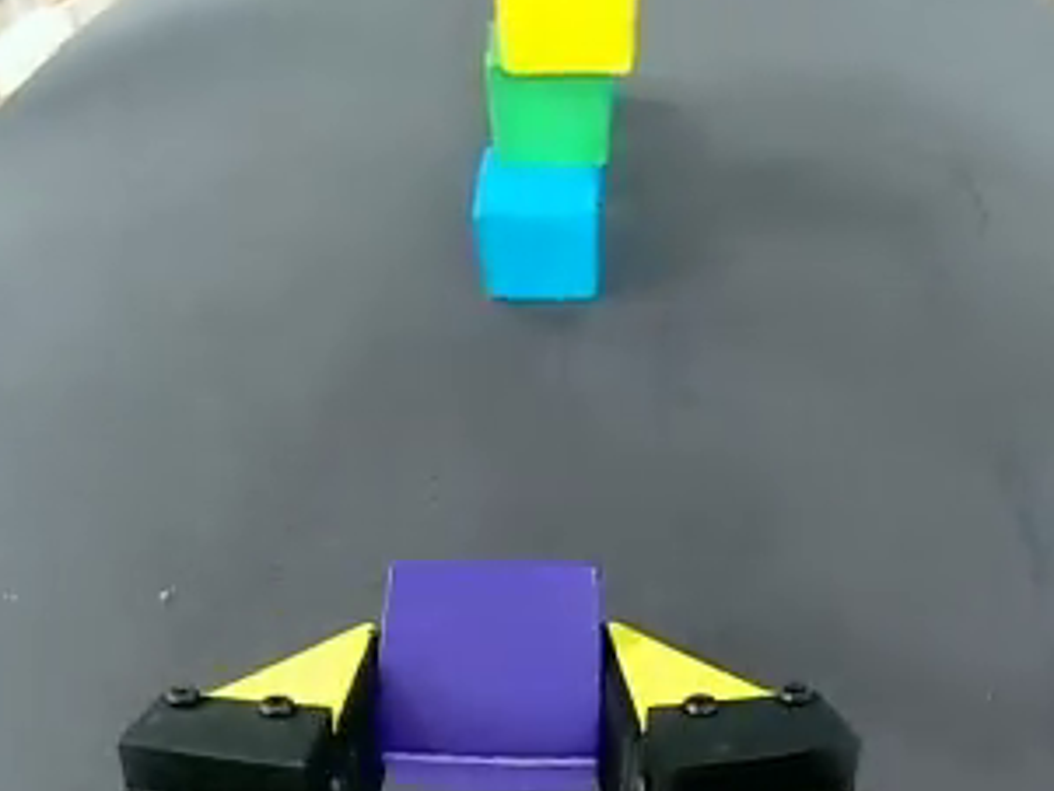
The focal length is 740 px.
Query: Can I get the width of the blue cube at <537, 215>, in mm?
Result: I'd put it at 32mm.
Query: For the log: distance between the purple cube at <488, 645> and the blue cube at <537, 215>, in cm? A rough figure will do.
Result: About 11cm apart.
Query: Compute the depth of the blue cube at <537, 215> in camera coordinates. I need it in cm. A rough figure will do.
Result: Depth: 18cm.
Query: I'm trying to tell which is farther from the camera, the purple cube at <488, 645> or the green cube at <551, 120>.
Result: The green cube is deeper.
